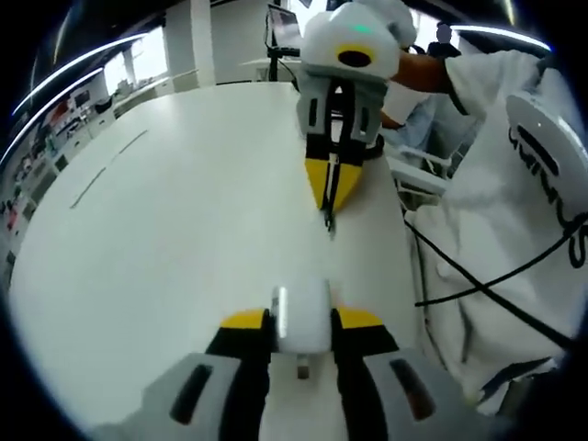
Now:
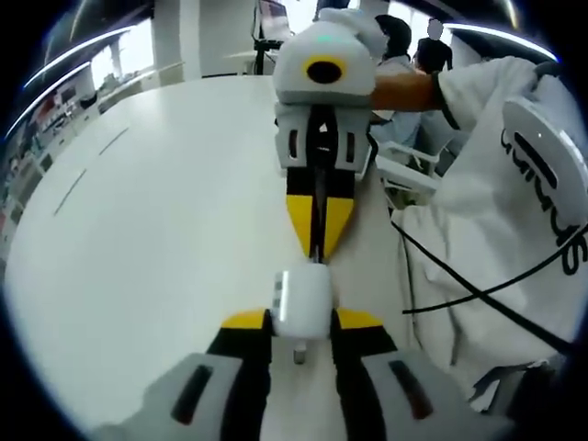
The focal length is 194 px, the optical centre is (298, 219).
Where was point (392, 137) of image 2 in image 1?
[406, 142]
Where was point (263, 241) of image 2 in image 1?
[281, 229]
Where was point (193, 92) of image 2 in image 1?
[210, 96]
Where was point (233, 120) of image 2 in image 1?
[251, 123]
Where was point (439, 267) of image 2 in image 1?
[449, 265]
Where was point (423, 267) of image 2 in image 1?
[435, 264]
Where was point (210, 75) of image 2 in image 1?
[225, 82]
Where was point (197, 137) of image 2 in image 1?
[217, 138]
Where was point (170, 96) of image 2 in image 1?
[188, 101]
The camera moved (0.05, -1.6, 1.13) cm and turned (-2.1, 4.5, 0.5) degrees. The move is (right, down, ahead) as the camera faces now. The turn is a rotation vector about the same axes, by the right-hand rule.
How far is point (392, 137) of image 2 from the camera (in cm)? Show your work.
Match in image 1: (406, 142)
Lens distortion: too large to triangulate
Depth by eye: about 71.1 cm
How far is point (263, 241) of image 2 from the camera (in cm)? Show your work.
Match in image 1: (281, 229)
Lens distortion: small
With the camera's turn undone = (281, 229) rotated by (2.1, -4.5, -0.5) degrees = (266, 222)
Shift in y = 222 - 241 = -19 px
Pixels from centre = 222 - 219 = 3 px
Depth = (focal length * move down - pixels from centre * move ahead) / shift = (194 * (-1.6) - 3 * 1.13) / (-19) = (-310.4 - 3.39) / (-19) = -313.79 / (-19) = 16.5 cm
